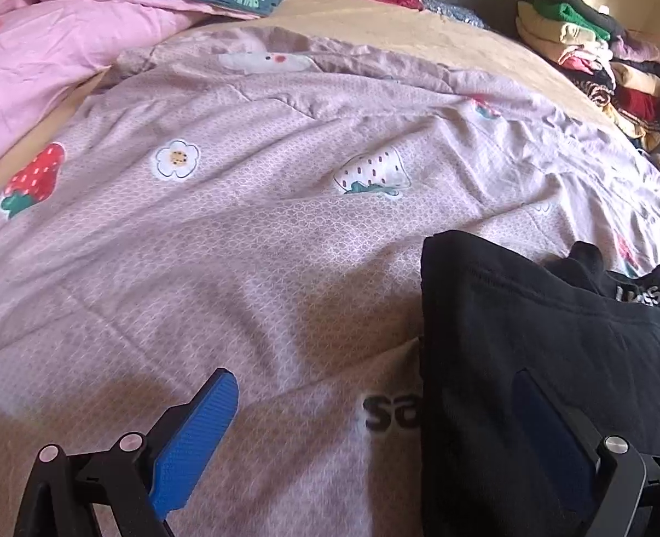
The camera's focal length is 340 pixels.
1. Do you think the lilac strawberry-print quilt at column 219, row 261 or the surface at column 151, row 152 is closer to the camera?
The lilac strawberry-print quilt at column 219, row 261
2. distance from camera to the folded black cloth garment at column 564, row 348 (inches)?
5.9 in
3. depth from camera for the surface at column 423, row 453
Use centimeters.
12.1 cm
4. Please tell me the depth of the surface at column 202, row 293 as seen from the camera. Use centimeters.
15.7 cm
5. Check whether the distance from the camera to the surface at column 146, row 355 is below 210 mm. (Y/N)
Y
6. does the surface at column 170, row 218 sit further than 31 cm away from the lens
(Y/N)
N
